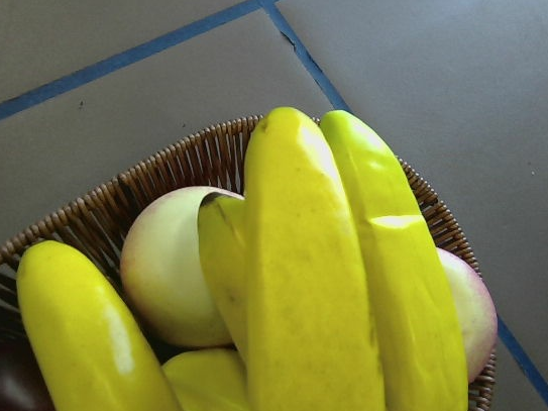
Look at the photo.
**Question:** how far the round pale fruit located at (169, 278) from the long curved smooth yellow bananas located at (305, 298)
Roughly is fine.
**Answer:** about 10 cm

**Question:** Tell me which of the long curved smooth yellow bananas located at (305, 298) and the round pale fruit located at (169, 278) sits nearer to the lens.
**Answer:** the long curved smooth yellow bananas

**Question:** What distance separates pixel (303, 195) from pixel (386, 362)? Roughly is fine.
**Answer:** about 5 cm

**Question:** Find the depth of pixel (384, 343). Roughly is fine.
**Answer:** about 12 cm

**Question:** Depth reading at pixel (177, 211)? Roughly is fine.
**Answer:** about 21 cm

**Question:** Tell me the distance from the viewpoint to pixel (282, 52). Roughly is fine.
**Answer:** about 34 cm

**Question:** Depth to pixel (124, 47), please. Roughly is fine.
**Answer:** about 31 cm

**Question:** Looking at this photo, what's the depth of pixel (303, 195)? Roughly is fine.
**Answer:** about 13 cm

